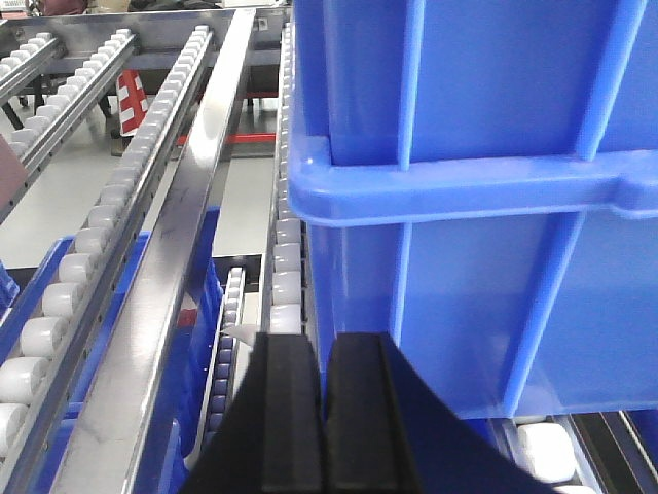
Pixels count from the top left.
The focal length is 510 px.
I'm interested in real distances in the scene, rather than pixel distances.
Query: how far between the point at (453, 41) and the point at (560, 394)
Result: They're about 209 mm apart.
Query: how far between the dark bin at pixel (483, 197) and the point at (29, 184)
Result: They're about 580 mm apart.
Query: how far between the point at (401, 358) and the point at (512, 70)
Result: They're about 124 mm apart.
Query: how far between the point at (381, 81) and the point at (596, 207)
Result: They're about 90 mm apart.
Query: Is it more than 80 mm from the camera to the dark bin at pixel (483, 197)?
Result: Yes.
Query: If I'm looking through this camera, how far away is the point at (596, 207)?
Result: The camera is 185 mm from the point at (596, 207).
Query: Depth of the point at (560, 394) from the viewer?
Result: About 283 mm from the camera.
